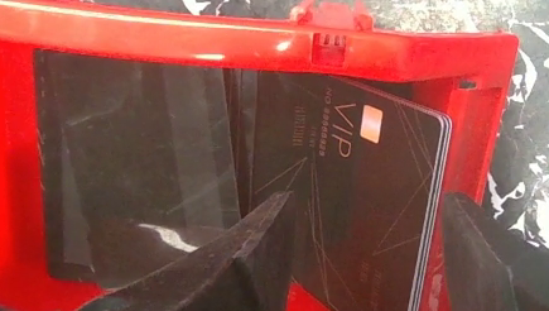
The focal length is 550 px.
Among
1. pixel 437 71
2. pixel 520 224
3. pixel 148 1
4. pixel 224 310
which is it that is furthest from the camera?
pixel 148 1

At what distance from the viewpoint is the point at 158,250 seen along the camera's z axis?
209 millimetres

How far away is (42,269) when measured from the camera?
216mm

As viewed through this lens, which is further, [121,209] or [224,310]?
[121,209]

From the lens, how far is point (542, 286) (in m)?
0.08

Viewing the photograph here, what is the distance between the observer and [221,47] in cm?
11.7

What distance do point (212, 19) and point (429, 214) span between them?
3.22 inches

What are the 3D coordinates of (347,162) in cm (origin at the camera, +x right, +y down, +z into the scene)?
(2.4, 0.2, 17.4)

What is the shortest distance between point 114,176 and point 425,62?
12.9 cm

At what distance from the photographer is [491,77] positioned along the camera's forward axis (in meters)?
0.15

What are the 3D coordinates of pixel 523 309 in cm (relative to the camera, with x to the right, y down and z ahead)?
(3.5, 2.2, 7.4)

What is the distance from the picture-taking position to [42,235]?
0.22 meters

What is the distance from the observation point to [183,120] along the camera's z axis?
0.20 metres

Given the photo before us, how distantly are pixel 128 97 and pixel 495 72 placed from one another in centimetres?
12.3

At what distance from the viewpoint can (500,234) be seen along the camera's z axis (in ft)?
0.34

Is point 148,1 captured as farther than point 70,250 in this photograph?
Yes

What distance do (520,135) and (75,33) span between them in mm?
154

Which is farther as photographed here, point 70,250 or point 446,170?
point 70,250

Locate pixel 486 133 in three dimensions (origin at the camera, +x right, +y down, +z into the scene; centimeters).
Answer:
(6.5, -0.7, 16.0)

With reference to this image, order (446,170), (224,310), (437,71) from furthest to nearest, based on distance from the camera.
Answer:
(446,170)
(437,71)
(224,310)

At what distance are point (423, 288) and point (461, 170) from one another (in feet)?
0.13

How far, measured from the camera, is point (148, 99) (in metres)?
0.20
